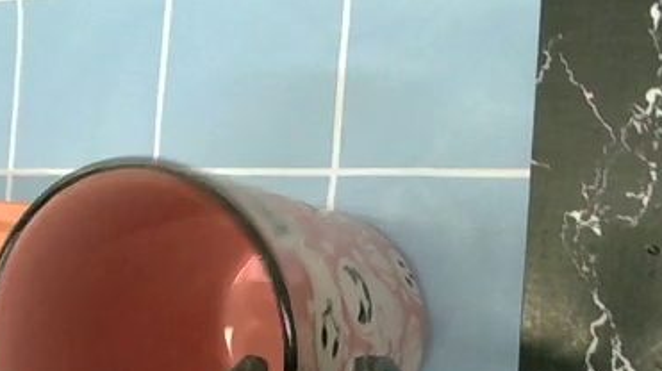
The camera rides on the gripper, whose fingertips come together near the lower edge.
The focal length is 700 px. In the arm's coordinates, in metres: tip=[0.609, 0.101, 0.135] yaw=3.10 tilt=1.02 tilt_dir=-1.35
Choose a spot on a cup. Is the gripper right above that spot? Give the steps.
Cup: pixel (147, 273)
Going straight down, the gripper lands at: (311, 367)
Error right in the picture ≈ -0.069 m
Error up in the picture ≈ 0.026 m
Picture right, in the arm's axes = (cos(yaw), sin(yaw)) = (cos(3.10), sin(3.10)) = (-0.999, 0.042)
Picture up, in the arm's axes = (-sin(yaw), cos(yaw)) = (-0.042, -0.999)
Move = error right × picture right + error up × picture up = -0.069 × (-0.999, 0.042) + 0.026 × (-0.042, -0.999) = (0.068, -0.029) m
Target = tip + move = (0.609, 0.101) + (0.068, -0.029) = (0.677, 0.072) m
Length of the move = √(0.068² + (-0.029)²) = 0.074 m
Lined up (within 0.02 m)? 0.074 ≥ 0.02, so no
